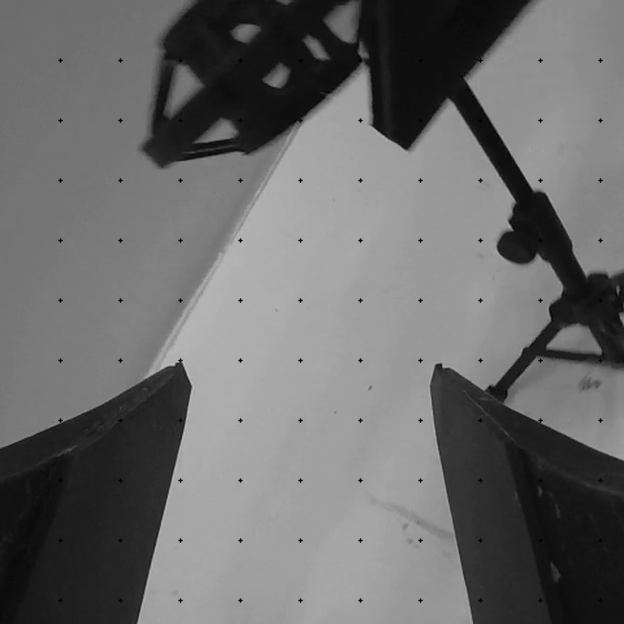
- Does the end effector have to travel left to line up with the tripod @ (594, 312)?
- No
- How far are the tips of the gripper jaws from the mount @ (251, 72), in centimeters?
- Around 9.2 centimetres
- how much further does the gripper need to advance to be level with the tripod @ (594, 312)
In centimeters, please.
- Around 11.6 centimetres
